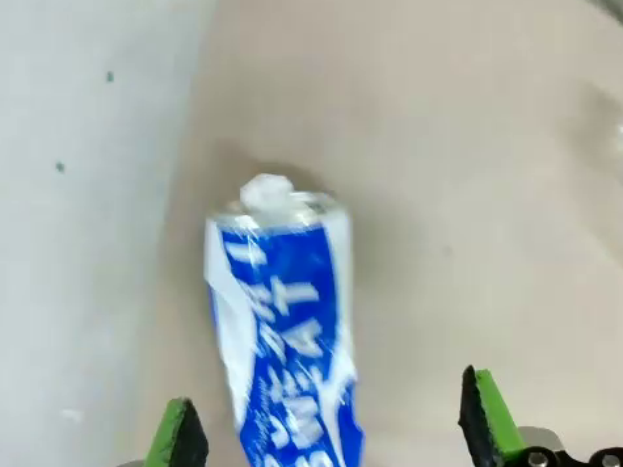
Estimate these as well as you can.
How far away from the viewer does the spot at (601, 218) sit?
(A) 66 mm
(B) 36 mm
(C) 122 mm
(D) 225 mm
Answer: (D)
is the blue can at (282, 344) closer than 70 mm to the camera
(A) Yes
(B) No
Answer: (B)
Figure out whether the spot at (493, 320) or the spot at (161, 71) is nearer the camera.
(A) the spot at (493, 320)
(B) the spot at (161, 71)
Answer: (A)
Report the depth value at the spot at (264, 236).
(A) 153 mm
(B) 81 mm
Answer: (A)
Checking: how far is the spot at (264, 236) from the blue can at (282, 344)?
(A) 84 mm
(B) 44 mm
Answer: (B)
At what distance from the camera does the spot at (112, 221) appear?
(A) 1866 mm
(B) 1053 mm
(C) 3308 mm
Answer: (B)
